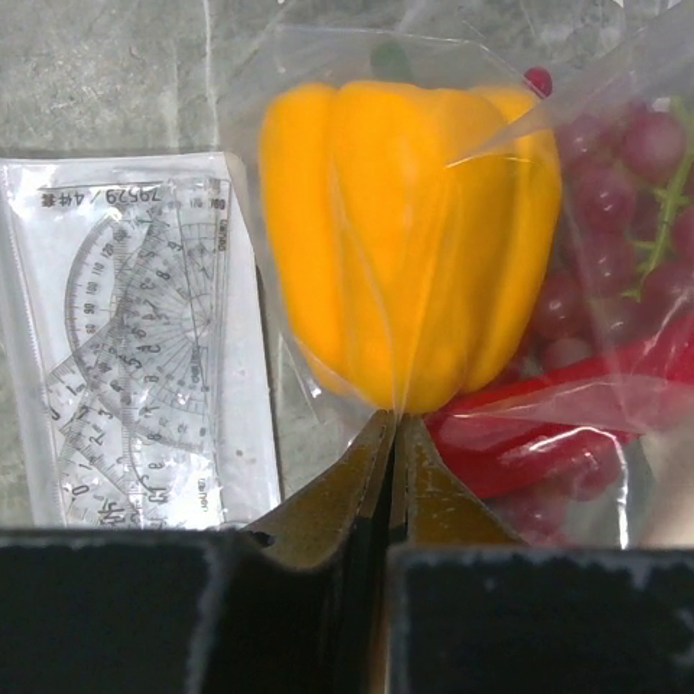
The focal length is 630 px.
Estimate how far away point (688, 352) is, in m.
0.16
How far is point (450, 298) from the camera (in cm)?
13.7
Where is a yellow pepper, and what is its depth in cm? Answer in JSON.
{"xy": [411, 220], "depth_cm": 13.0}
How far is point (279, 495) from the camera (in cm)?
21.8
